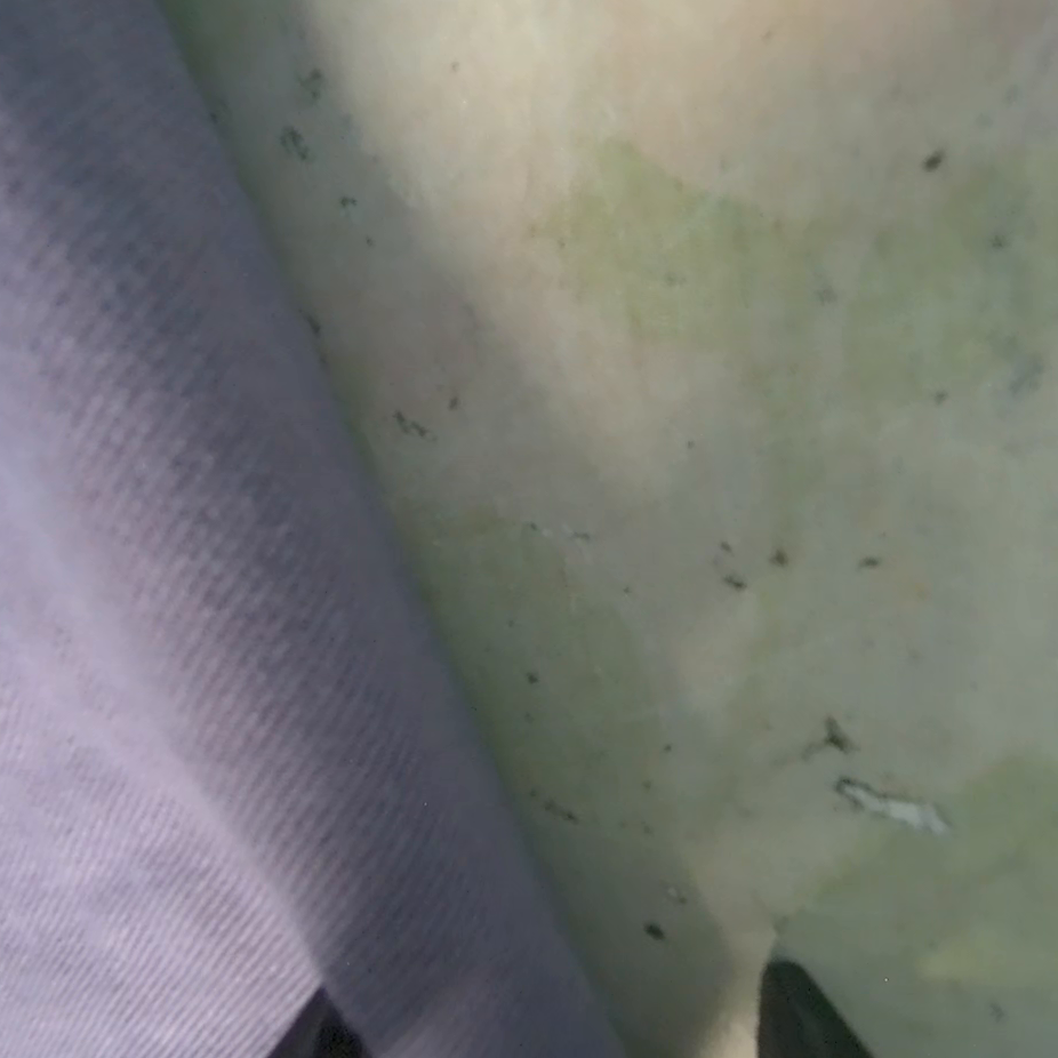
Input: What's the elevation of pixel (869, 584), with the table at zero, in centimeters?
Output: 0 cm
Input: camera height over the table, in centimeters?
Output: 8 cm
